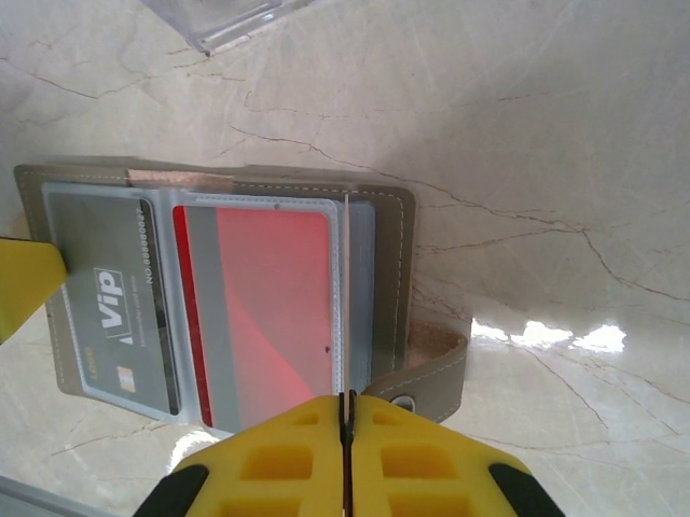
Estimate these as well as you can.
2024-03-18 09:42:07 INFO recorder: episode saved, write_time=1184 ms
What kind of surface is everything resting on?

It's a pale, shiny, marble-like surface with brownish veins.

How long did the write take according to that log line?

1184 ms

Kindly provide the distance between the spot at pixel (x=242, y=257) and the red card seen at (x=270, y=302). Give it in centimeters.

1.7 centimetres

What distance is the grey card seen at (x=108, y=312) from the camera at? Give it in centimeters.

16.6 centimetres

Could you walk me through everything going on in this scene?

An open card holder with a greyish-brown cover and clear plastic sleeves lies on a pale, glossy surface with brownish veins. One sleeve holds a dark card marked "Vip" and another shows a red and grey card, while yellow gripper fingers reach in from the bottom and seem to hold the edge of one of the sleeves. Part of a clear plastic object is visible at the top.

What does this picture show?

It shows a yellow gripper at an open card holder with cards in clear plastic sleeves.

